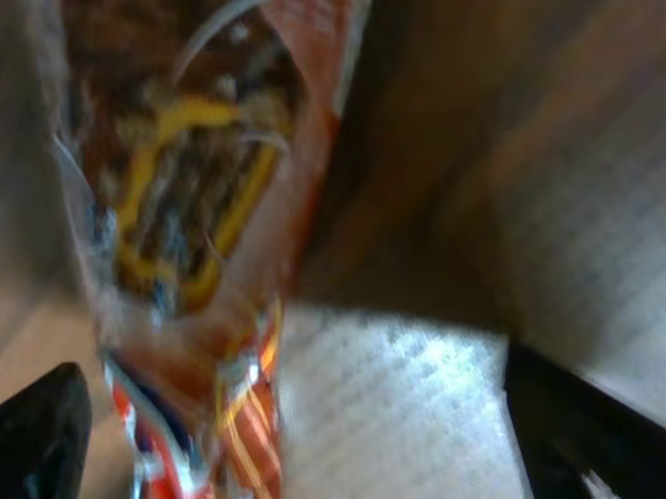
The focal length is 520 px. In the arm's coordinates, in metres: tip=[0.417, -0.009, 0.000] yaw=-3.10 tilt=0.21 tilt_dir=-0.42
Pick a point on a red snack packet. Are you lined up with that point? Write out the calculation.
Red snack packet: pixel (196, 21)
Spot straight below the gripper: (287, 386)
Offset right in the picture ≈ -0.012 m
Offset up in the picture ≈ 0.065 m
Picture right, in the arm's axes = (cos(yaw), sin(yaw)) = (cos(-3.10), sin(-3.10)) = (-0.999, -0.042)
Picture up, in the arm's axes = (-sin(yaw), cos(yaw)) = (0.042, -0.999)
Move = offset right × picture right + offset up × picture up = -0.012 × (-0.999, -0.042) + 0.065 × (0.042, -0.999) = (0.015, -0.064) m
New position = tip + move = (0.417, -0.009) + (0.015, -0.064) = (0.432, -0.073) m
Distance to move = √(0.015² + (-0.064)²) = 0.066 m
Lined up (within 0.02 m)? 0.066 ≥ 0.02, so no
